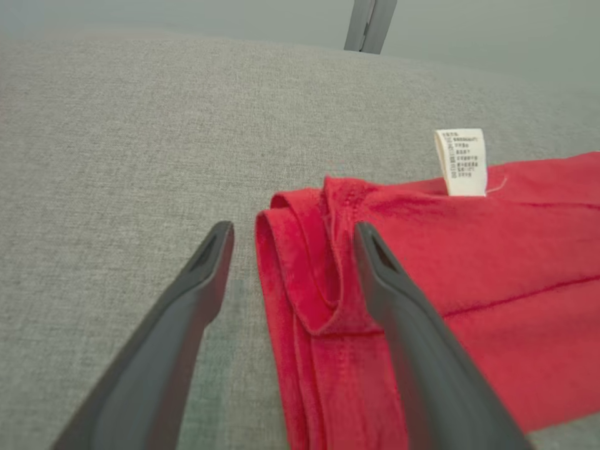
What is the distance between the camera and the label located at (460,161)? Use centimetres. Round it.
14
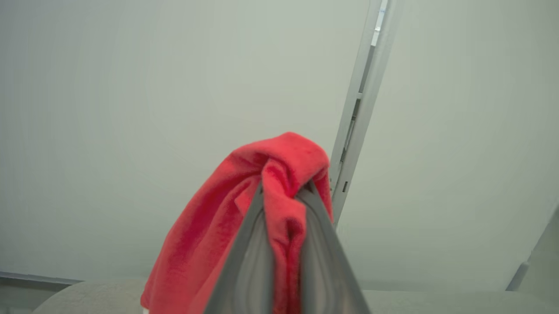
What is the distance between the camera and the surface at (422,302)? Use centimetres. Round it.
44
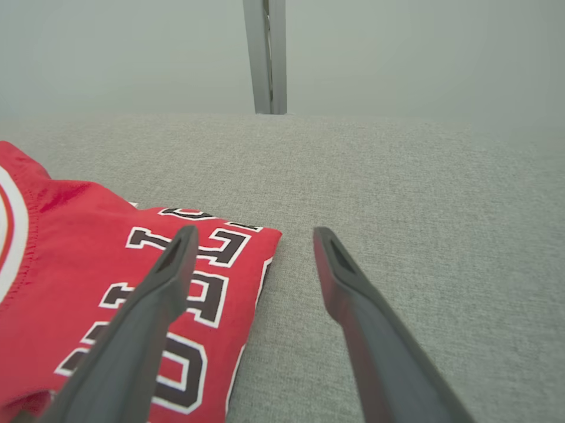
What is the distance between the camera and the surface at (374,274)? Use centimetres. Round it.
18
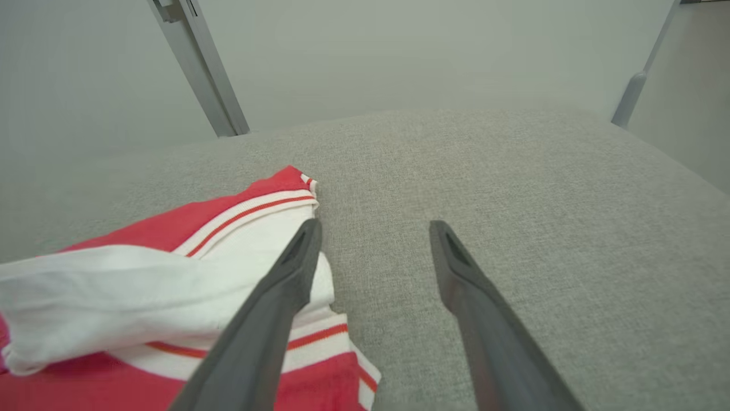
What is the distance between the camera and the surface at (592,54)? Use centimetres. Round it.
61
